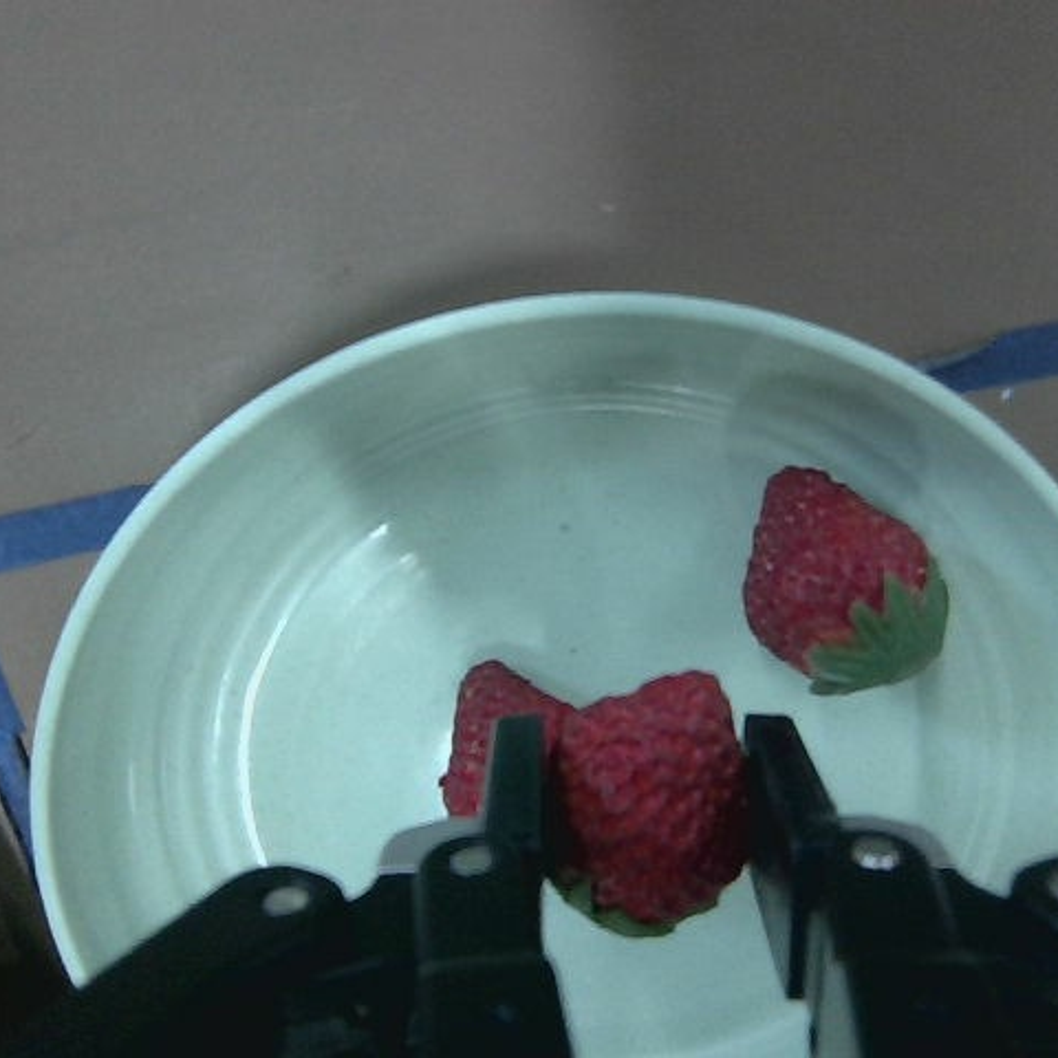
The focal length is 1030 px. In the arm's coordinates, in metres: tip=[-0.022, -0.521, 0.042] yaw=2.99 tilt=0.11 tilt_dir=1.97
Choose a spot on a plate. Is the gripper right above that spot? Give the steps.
Plate: pixel (523, 479)
Spot straight below the gripper: (647, 775)
Offset right in the picture ≈ -0.018 m
Offset up in the picture ≈ 0.039 m
Picture right, in the arm's axes = (cos(yaw), sin(yaw)) = (cos(2.99), sin(2.99)) = (-0.989, 0.151)
Picture up, in the arm's axes = (-sin(yaw), cos(yaw)) = (-0.151, -0.989)
Move = offset right × picture right + offset up × picture up = -0.018 × (-0.989, 0.151) + 0.039 × (-0.151, -0.989) = (0.012, -0.041) m
Target = tip + move = (-0.022, -0.521) + (0.012, -0.041) = (-0.010, -0.562) m
Length of the move = √(0.012² + (-0.041)²) = 0.043 m
Lined up (within 0.02 m)? 0.043 ≥ 0.02, so no
